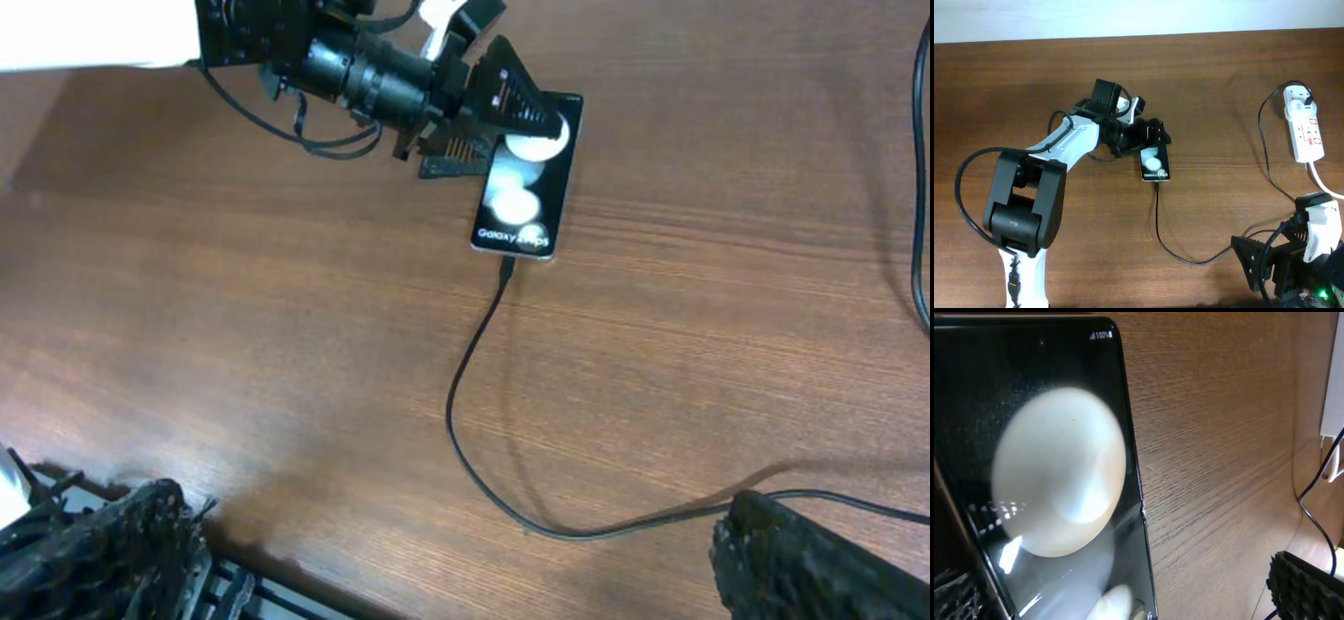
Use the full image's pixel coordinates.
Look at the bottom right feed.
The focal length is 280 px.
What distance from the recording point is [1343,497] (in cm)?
59.6

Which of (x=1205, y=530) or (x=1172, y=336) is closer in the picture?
(x=1172, y=336)

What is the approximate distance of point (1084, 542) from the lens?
0.352 ft

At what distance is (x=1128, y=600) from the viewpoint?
0.445 ft

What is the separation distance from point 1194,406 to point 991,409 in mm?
113

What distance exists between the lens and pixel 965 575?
7.3 centimetres

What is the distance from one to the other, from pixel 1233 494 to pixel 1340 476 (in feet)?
1.396

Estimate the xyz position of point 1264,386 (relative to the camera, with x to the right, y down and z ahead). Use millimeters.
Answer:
(100, -63, 217)

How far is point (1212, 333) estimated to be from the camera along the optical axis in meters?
0.158

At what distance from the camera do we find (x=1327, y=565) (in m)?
0.631

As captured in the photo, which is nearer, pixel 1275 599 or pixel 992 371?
pixel 992 371

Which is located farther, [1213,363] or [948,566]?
[1213,363]

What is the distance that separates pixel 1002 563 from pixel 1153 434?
0.289 ft

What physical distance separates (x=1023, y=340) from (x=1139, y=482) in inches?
2.84

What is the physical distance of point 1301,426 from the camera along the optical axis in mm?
295

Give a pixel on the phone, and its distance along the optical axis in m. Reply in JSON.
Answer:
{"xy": [1043, 466], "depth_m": 0.090}

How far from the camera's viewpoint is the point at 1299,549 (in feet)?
1.336

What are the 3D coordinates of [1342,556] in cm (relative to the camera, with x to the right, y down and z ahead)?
(57.0, 25.5, 75.5)
